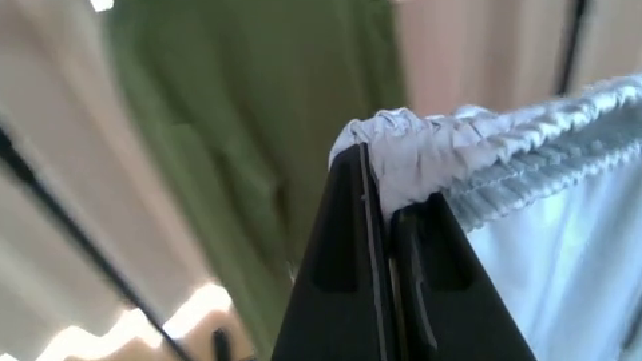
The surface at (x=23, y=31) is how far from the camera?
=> 64.9 cm
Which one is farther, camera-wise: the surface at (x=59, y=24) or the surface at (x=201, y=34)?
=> the surface at (x=59, y=24)
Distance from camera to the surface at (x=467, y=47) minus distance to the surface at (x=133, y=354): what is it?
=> -32.1 cm
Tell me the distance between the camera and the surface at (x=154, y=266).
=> 102.2 cm
